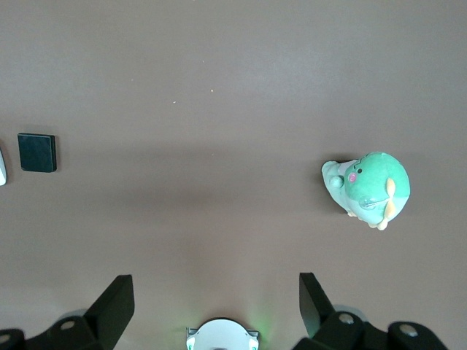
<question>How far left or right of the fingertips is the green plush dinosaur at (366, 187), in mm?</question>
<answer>right 229</answer>
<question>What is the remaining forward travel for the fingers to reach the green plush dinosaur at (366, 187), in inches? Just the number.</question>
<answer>11.7</answer>
